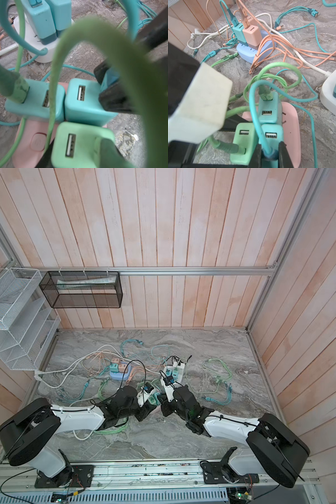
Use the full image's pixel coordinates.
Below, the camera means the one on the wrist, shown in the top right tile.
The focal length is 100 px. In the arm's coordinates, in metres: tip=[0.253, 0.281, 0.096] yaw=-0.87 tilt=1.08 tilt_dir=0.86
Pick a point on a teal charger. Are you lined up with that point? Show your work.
Teal charger: at (270, 135)
Going straight down, the gripper lands at: (265, 148)
Gap right in the picture ≈ 0.005 m
Gap up in the picture ≈ 0.012 m
Picture right, in the arm's axes = (cos(yaw), sin(yaw)) = (cos(-0.87), sin(-0.87)) = (0.645, -0.764)
Picture up, in the arm's axes = (-sin(yaw), cos(yaw)) = (0.764, 0.645)
Move = gap right × picture right + gap up × picture up = 0.005 × (0.645, -0.764) + 0.012 × (0.764, 0.645) = (0.012, 0.004) m
New position = tip + move = (0.253, 0.281) + (0.012, 0.004) = (0.265, 0.285) m
Length of the move = √(0.012² + 0.004²) = 0.013 m
Lined up (within 0.02 m)? 0.013 < 0.02, so yes
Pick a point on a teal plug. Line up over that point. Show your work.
Teal plug: at (272, 157)
Going straight down, the gripper lands at: (265, 148)
Gap right in the picture ≈ 0.008 m
Gap up in the picture ≈ -0.006 m
Picture right, in the arm's axes = (cos(yaw), sin(yaw)) = (cos(-0.87), sin(-0.87)) = (0.645, -0.764)
Picture up, in the arm's axes = (-sin(yaw), cos(yaw)) = (0.764, 0.645)
Move = gap right × picture right + gap up × picture up = 0.008 × (0.645, -0.764) + (-0.006) × (0.764, 0.645) = (0.001, -0.010) m
New position = tip + move = (0.253, 0.281) + (0.001, -0.010) = (0.254, 0.271) m
Length of the move = √(0.001² + (-0.010)²) = 0.010 m
Lined up before the move (within 0.02 m)? 0.010 < 0.02, so yes
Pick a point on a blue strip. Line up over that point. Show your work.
Blue strip: at (245, 55)
Going straight down, the gripper lands at: (265, 148)
Gap right in the picture ≈ -0.072 m
Gap up in the picture ≈ 0.217 m
Picture right, in the arm's axes = (cos(yaw), sin(yaw)) = (cos(-0.87), sin(-0.87)) = (0.645, -0.764)
Picture up, in the arm's axes = (-sin(yaw), cos(yaw)) = (0.764, 0.645)
Move = gap right × picture right + gap up × picture up = -0.072 × (0.645, -0.764) + 0.217 × (0.764, 0.645) = (0.119, 0.195) m
New position = tip + move = (0.253, 0.281) + (0.119, 0.195) = (0.372, 0.476) m
Length of the move = √(0.119² + 0.195²) = 0.228 m
Lined up before the move (within 0.02 m)? 0.228 ≥ 0.02, so no
